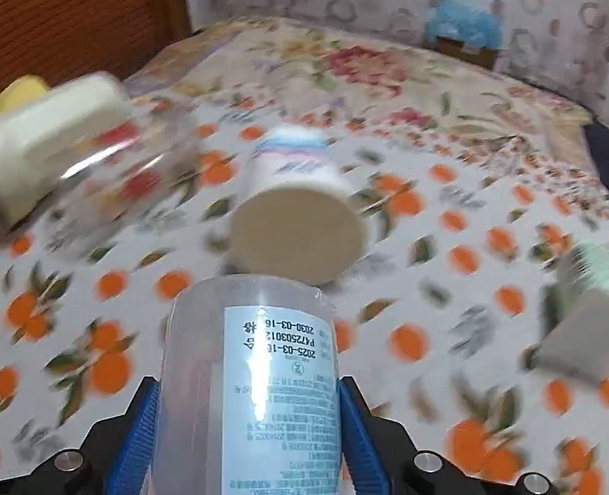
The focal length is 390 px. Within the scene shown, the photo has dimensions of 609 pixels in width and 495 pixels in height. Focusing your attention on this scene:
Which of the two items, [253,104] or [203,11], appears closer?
[253,104]

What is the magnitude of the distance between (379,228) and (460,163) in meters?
0.12

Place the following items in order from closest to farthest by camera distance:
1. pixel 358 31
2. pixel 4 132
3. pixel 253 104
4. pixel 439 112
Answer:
pixel 4 132 < pixel 253 104 < pixel 439 112 < pixel 358 31

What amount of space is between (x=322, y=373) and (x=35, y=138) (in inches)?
10.30

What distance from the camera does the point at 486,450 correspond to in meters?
0.16

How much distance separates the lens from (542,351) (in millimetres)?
189

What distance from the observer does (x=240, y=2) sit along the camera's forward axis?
1871mm

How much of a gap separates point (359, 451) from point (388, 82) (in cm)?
107.8

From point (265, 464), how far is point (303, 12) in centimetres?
221.6

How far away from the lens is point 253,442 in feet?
0.26

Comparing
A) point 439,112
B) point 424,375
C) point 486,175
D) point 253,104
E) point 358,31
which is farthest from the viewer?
point 358,31

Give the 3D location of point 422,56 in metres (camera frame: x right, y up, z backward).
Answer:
(0.418, 0.656, -1.161)

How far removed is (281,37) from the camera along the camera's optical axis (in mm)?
1165

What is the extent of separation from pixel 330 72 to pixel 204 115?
0.79m

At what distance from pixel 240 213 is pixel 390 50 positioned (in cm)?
123.1

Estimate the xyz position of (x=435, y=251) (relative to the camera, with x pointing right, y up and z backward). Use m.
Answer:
(0.085, -0.001, -0.241)

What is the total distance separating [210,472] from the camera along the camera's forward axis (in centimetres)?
7.3

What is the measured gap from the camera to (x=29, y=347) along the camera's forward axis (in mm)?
183

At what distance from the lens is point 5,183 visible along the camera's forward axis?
20.8 cm

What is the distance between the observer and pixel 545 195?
0.29m

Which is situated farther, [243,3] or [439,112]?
[243,3]

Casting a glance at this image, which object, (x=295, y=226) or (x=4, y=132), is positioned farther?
(x=4, y=132)

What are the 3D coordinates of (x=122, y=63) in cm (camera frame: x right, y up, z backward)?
(-53.8, 59.4, -100.8)
